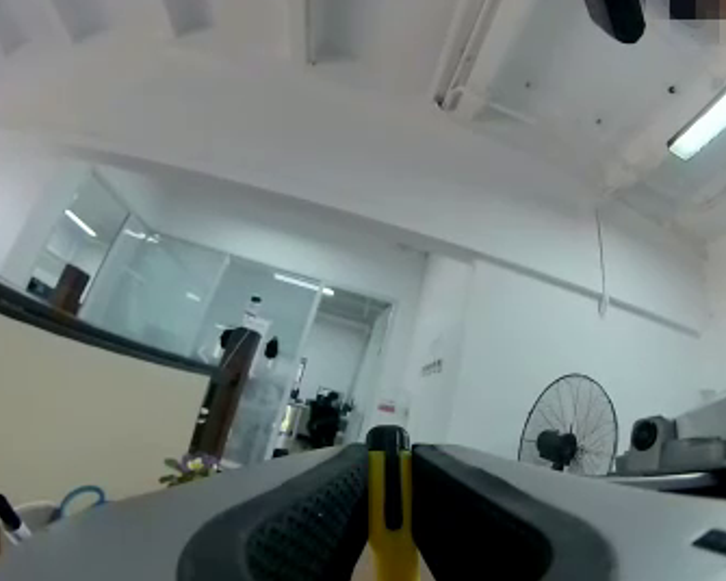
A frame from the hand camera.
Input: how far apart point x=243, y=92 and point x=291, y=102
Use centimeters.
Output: About 44 centimeters.
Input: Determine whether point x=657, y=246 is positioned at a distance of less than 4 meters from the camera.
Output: Yep.
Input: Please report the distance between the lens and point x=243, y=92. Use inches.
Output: About 95 inches.
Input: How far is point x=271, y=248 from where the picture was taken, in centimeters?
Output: About 398 centimeters.
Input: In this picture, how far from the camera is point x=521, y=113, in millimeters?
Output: About 2300 millimeters.
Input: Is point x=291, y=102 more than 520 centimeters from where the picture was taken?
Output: Nope.
